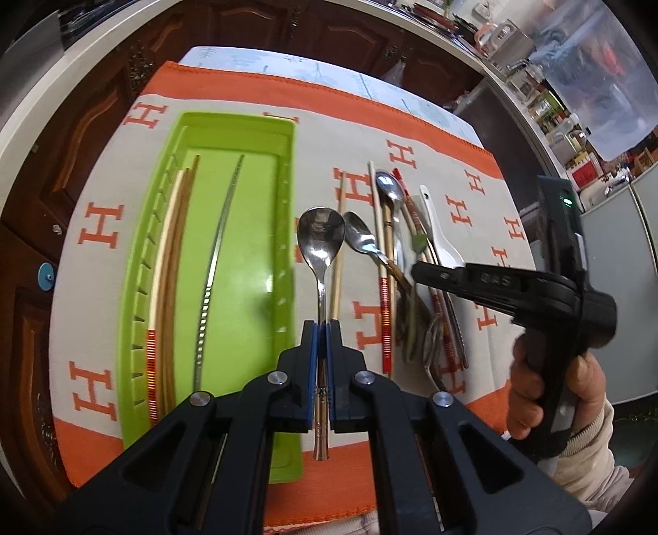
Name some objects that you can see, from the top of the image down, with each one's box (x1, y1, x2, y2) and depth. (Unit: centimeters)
1. clear plastic bag: [382, 60, 405, 88], 75.5 cm
2. green plastic tray: [118, 112, 302, 483], 19.0 cm
3. wooden chopstick: [368, 160, 392, 376], 23.4 cm
4. wooden chopstick: [331, 172, 346, 320], 22.9 cm
5. wooden chopstick: [382, 201, 396, 377], 25.9 cm

